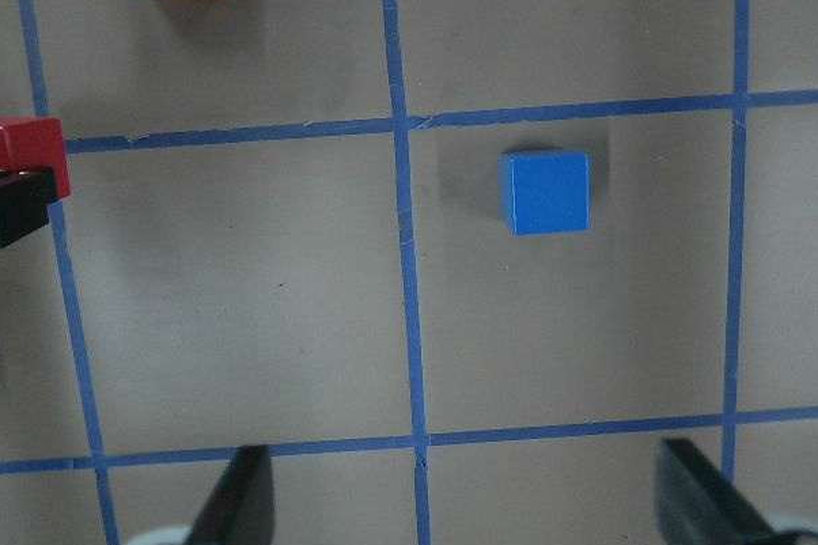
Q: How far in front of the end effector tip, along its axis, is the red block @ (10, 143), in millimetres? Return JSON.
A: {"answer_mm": 189}
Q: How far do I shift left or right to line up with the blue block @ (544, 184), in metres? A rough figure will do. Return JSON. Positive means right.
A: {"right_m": 0.07}
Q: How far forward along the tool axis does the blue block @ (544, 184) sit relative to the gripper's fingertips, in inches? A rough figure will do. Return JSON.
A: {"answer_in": 10}
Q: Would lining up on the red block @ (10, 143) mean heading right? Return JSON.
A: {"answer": false}
